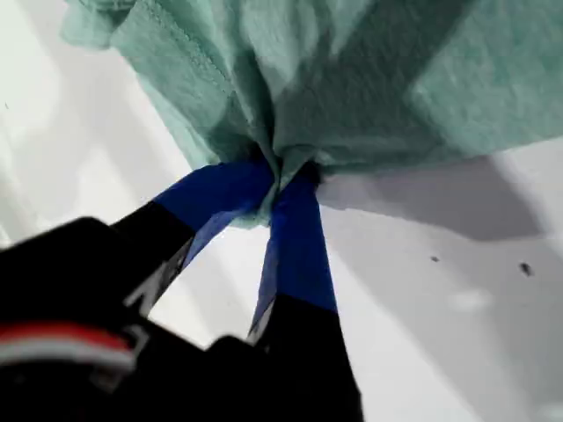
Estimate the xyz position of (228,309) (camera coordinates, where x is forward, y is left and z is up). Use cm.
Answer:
(23.9, 2.8, -5.4)

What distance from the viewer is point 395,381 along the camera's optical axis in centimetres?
18.8

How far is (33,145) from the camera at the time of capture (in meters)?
0.28

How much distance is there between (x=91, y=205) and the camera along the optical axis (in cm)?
27.6

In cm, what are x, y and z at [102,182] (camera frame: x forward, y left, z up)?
(25.5, 10.4, 1.7)

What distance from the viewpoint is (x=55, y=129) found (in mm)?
257

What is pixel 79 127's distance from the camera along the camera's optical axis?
0.790 ft

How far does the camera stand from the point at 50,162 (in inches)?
11.00

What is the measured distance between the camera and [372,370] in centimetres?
19.2

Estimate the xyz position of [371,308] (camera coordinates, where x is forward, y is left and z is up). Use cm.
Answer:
(17.5, -3.8, -3.9)

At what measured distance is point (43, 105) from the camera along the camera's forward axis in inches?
9.91

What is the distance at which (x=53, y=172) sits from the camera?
0.28m
